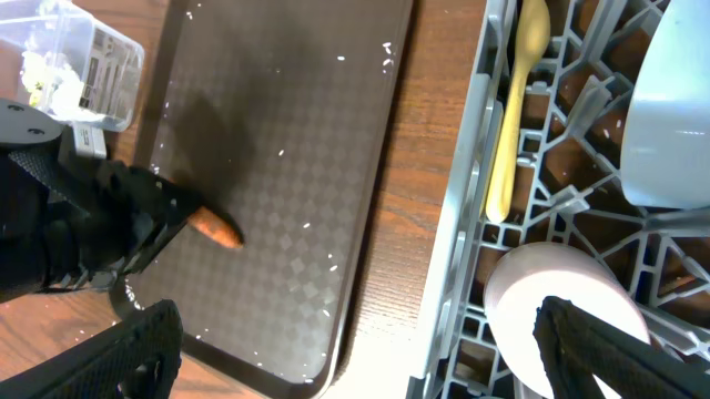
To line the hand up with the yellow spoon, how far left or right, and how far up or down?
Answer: About 4.6 inches right and 3.0 inches up.
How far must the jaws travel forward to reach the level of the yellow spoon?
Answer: 7.2 inches along the approach axis.
